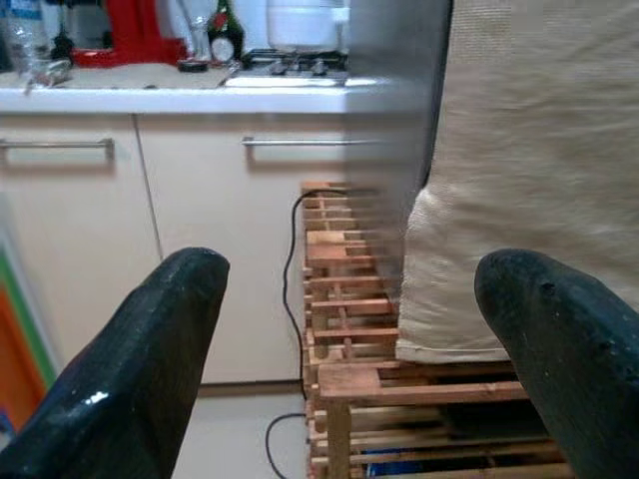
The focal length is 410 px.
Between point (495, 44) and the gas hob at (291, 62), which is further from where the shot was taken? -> The gas hob at (291, 62) is more distant.
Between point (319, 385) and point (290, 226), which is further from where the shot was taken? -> Point (290, 226) is more distant.
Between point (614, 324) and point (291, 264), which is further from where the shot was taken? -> Point (291, 264) is more distant.
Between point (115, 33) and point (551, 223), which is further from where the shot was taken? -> Point (115, 33) is more distant.
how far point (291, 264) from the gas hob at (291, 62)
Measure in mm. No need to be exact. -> It's about 473 mm.
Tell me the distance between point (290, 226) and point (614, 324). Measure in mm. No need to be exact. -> Estimated: 711 mm.
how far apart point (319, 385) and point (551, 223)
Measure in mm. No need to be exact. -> Around 217 mm.
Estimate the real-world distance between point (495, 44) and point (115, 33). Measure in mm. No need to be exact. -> Straight line: 975 mm.
